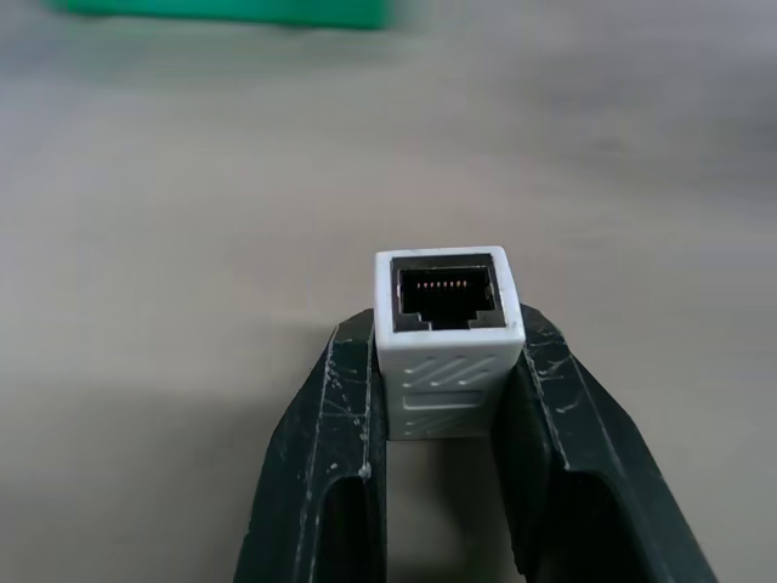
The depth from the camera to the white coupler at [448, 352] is 7.0cm.
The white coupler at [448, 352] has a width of 2.1cm.
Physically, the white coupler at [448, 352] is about 3.4cm in length.
